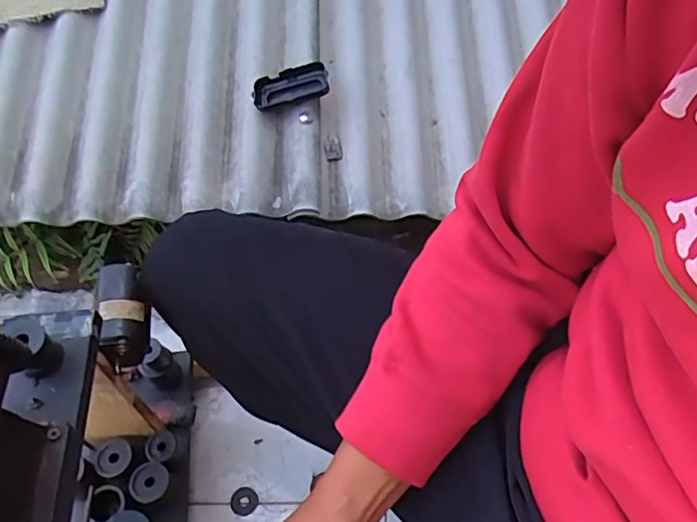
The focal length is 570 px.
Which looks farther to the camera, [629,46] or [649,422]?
[649,422]

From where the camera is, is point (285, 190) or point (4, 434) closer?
point (4, 434)

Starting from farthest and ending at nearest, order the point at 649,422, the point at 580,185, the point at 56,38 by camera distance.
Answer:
the point at 56,38, the point at 580,185, the point at 649,422

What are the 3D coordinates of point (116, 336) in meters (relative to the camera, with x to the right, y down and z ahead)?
(-0.224, 0.073, 0.547)

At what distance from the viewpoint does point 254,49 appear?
896 mm

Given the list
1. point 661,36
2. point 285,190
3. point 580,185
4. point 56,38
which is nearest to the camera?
point 661,36

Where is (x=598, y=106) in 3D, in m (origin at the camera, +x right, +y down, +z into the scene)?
(0.132, -0.082, 0.300)

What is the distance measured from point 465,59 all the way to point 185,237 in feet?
1.809

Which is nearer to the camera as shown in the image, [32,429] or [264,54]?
[32,429]

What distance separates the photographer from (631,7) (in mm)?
260

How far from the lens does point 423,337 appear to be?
43.3 centimetres

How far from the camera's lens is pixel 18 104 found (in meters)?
0.804

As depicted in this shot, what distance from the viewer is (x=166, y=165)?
80.4 cm

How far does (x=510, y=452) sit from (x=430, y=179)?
17.92 inches

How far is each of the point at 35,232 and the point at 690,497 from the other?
2.751ft

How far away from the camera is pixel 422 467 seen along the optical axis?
43.6 cm

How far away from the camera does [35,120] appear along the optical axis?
81.4 cm

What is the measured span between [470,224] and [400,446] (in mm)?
179

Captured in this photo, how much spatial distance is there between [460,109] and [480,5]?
211mm

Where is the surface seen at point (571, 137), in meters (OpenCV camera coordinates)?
(0.133, -0.074, 0.340)

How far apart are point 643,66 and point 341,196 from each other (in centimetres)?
54.5

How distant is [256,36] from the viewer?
90.3 centimetres

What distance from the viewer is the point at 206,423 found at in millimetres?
804
